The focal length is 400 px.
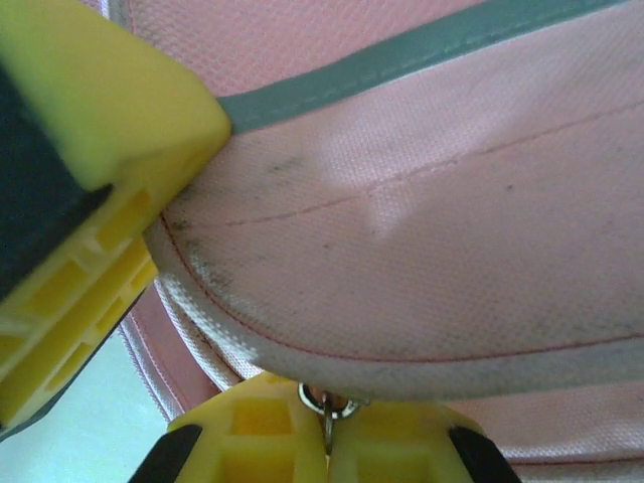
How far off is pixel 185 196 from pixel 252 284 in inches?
0.84

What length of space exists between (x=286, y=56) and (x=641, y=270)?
0.237 feet

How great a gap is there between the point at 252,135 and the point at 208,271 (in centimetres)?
2.8

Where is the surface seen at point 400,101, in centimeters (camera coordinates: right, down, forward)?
(1.6, -2.6, 7.4)

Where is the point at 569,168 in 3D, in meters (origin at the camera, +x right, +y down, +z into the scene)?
(0.042, -0.012, 0.066)

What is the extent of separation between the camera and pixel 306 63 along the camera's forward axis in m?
0.078

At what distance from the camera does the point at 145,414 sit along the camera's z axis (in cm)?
18.6

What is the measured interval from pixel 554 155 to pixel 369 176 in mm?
32

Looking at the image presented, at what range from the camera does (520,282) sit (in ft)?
0.209

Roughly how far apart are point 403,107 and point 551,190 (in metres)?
0.030

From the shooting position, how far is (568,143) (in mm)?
67

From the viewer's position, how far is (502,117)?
0.069m

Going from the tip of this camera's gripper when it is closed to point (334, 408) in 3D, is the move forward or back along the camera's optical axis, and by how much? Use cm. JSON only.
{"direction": "back", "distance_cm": 2.5}

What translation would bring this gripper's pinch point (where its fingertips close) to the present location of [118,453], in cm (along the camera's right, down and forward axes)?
(-9.7, 6.7, 9.1)

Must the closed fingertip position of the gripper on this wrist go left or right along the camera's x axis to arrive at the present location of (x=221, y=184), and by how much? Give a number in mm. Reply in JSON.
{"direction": "left", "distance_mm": 20}

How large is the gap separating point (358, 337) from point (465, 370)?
0.017m

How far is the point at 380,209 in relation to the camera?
2.75 inches

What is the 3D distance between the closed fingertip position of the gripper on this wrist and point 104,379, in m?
0.146

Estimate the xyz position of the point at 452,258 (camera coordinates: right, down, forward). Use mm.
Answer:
(22, 3, 66)

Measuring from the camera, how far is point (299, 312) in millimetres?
66

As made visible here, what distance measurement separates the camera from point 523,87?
0.069 meters

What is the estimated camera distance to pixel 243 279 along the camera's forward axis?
69mm
